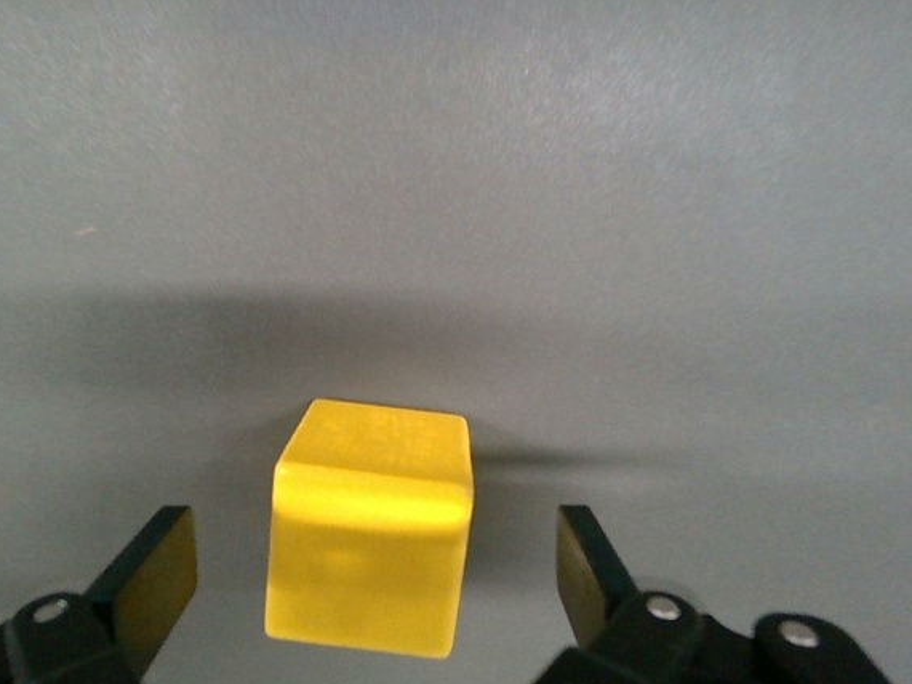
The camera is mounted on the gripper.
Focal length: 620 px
width of the block at (368, 539) (mm):
47
depth of the block at (368, 539) (mm):
144
